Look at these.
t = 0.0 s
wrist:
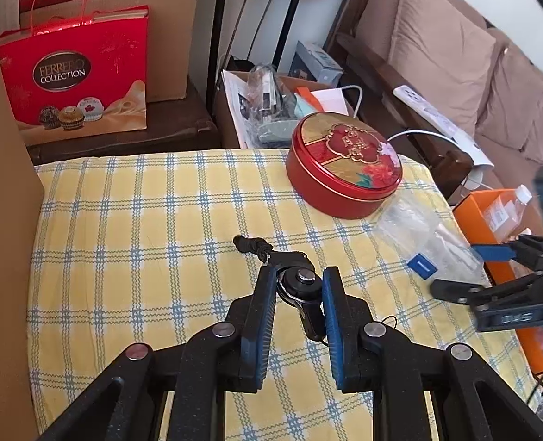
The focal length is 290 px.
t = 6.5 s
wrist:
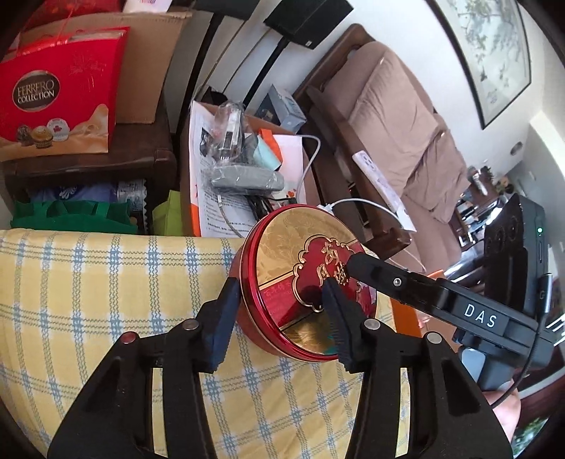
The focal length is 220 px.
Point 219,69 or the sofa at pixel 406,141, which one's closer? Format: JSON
{"estimate": "point 219,69"}
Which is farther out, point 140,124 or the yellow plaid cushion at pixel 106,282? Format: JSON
{"estimate": "point 140,124"}
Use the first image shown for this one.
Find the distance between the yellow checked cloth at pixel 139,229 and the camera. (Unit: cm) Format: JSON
{"estimate_cm": 21.4}
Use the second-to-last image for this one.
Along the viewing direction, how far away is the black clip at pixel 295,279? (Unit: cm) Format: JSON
{"estimate_cm": 12.2}
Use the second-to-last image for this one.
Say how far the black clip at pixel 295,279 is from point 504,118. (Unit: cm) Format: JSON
{"estimate_cm": 148.5}
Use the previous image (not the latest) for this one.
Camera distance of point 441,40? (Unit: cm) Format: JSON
{"estimate_cm": 67.0}
